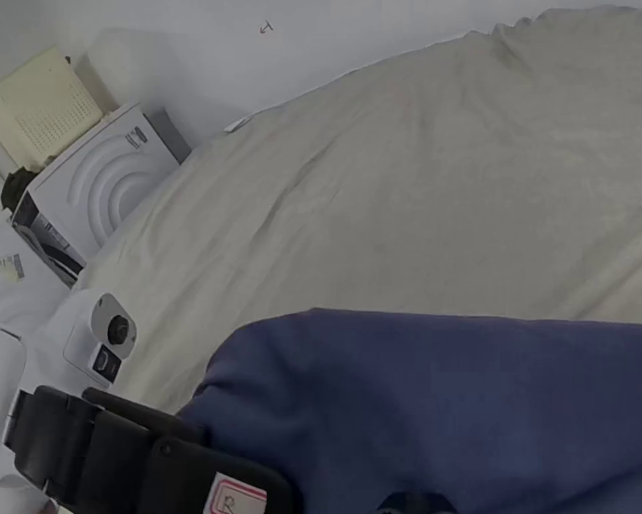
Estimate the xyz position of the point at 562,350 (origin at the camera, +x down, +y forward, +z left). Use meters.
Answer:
(0.027, 0.096, -0.074)

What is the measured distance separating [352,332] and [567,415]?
8.0 centimetres

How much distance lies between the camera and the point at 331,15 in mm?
992

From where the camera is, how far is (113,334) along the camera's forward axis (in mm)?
166

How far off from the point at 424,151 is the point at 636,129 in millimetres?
183

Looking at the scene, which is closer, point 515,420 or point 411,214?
point 515,420

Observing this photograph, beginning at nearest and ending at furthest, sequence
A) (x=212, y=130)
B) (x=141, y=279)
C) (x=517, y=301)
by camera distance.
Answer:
(x=517, y=301) < (x=141, y=279) < (x=212, y=130)

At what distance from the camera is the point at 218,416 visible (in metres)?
0.149

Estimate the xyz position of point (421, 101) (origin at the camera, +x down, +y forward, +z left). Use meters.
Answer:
(-0.204, 0.451, -0.118)

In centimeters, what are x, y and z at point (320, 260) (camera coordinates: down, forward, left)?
(0.3, 28.0, 0.0)

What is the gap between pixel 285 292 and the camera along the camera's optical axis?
0.904ft

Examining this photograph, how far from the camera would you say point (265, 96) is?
127.8 cm

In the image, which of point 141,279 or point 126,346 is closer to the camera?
point 126,346

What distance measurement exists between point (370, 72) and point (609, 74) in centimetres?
60.5

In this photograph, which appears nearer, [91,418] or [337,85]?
[91,418]

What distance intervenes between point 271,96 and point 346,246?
1158 mm

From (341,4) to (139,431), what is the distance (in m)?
1.156

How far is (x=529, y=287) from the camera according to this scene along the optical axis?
0.165 m

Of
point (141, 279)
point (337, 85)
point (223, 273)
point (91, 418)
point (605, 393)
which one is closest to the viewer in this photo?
point (605, 393)

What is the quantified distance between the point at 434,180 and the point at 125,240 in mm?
792

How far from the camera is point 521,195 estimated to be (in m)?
0.218

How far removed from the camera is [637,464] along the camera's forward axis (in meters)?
0.072

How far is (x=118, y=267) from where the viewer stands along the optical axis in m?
0.674
